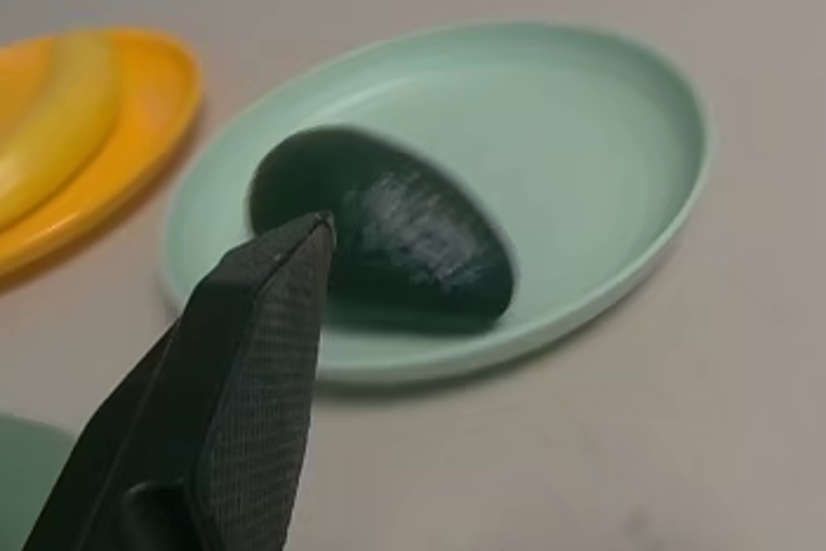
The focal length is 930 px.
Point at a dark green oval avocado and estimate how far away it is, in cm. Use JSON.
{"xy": [417, 262], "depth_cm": 24.4}
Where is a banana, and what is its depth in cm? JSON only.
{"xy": [62, 130], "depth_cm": 36.3}
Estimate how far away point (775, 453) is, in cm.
21.7
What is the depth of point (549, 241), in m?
0.282
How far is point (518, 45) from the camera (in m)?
0.359
